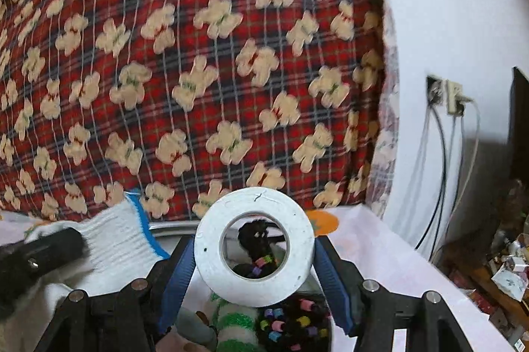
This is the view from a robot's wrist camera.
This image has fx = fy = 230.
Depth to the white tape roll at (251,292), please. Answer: 10.7 cm
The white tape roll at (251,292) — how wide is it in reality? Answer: 6.1 cm
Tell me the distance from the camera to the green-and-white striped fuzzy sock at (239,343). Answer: 12.1 cm
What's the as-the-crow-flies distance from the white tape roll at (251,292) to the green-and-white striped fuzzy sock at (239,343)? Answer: 5.1 cm
